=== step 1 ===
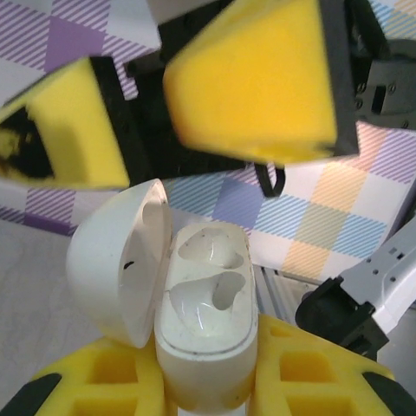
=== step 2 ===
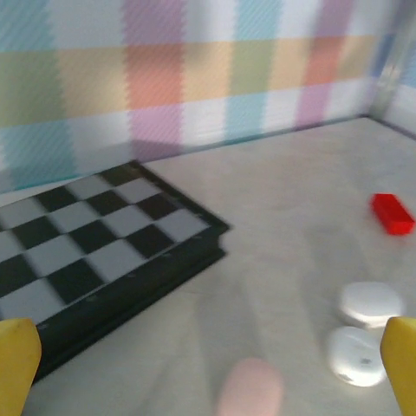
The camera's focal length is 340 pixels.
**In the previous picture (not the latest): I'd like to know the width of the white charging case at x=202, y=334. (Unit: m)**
About 0.043 meters.

